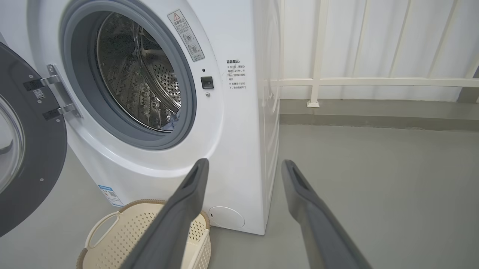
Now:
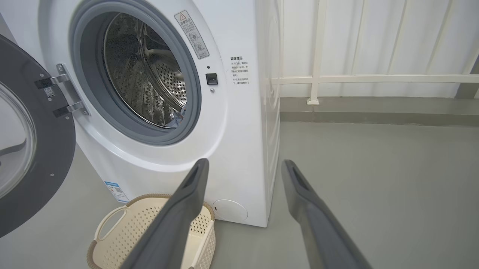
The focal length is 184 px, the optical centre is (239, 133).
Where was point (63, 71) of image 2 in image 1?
[54, 72]
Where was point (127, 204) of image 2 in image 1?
[120, 210]
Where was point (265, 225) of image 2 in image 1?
[262, 232]
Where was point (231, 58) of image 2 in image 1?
[227, 61]
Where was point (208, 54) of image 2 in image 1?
[203, 57]
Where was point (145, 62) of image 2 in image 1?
[142, 62]
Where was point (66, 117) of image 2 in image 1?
[57, 120]
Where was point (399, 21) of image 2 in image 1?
[402, 24]
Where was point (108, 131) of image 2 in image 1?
[101, 134]
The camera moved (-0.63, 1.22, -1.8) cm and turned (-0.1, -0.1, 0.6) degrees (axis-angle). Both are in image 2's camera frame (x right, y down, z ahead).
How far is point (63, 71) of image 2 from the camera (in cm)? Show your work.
Same point in image 1: (54, 72)
Lens distortion: too large to triangulate
Depth ≈ 41.8 cm
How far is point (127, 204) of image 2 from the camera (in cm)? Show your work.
Same point in image 1: (120, 210)
Lens distortion: small
Corrected for the turn = (120, 210) rotated by (0.1, 0.1, -0.6) degrees = (121, 211)
Disparity in y = 211 - 204 = 7 px, too small to triangulate
Depth ≈ 52.0 cm
